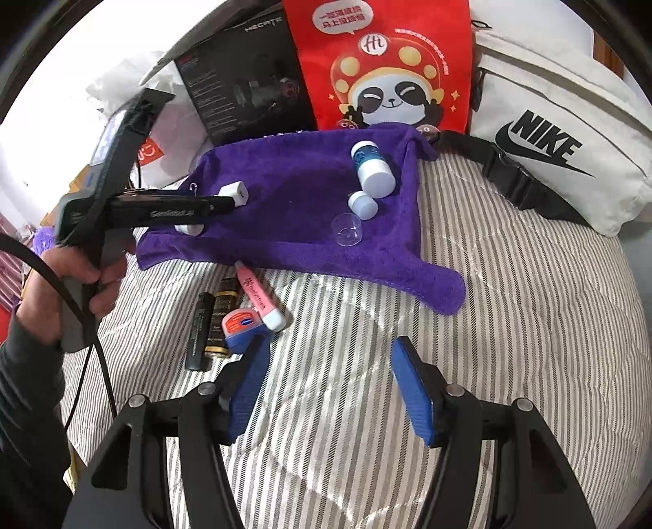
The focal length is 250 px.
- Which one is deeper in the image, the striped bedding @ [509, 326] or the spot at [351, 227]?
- the spot at [351, 227]
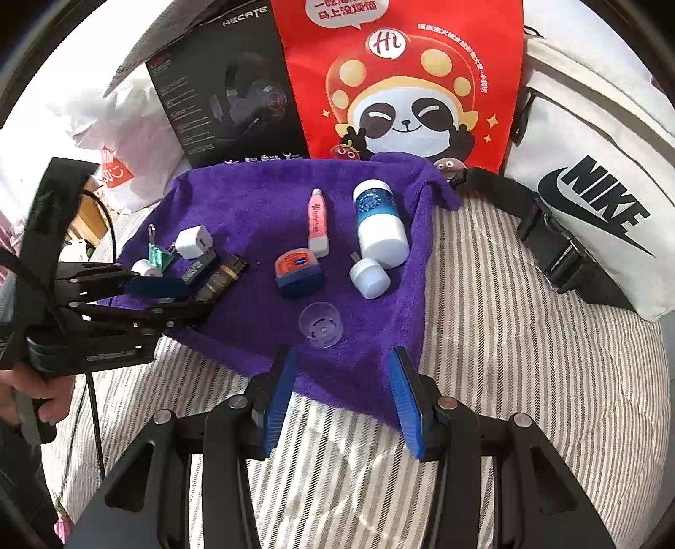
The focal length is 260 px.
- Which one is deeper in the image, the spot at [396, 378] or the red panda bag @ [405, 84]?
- the red panda bag @ [405, 84]
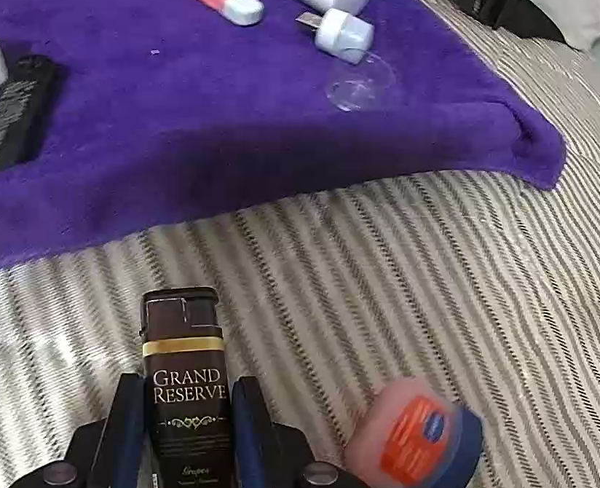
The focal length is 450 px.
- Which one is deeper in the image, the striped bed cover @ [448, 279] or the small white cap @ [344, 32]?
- the small white cap
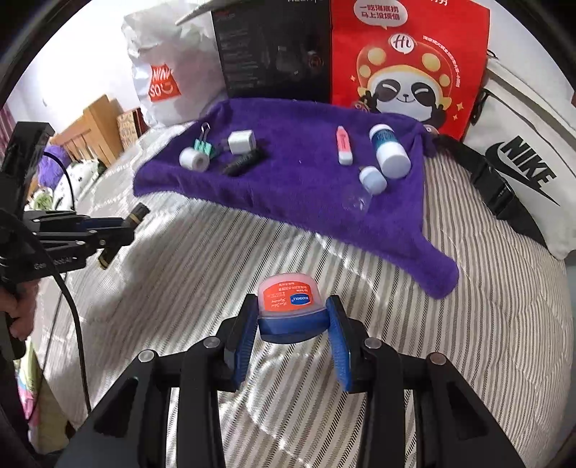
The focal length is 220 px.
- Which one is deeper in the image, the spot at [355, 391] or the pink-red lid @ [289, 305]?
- the pink-red lid @ [289, 305]
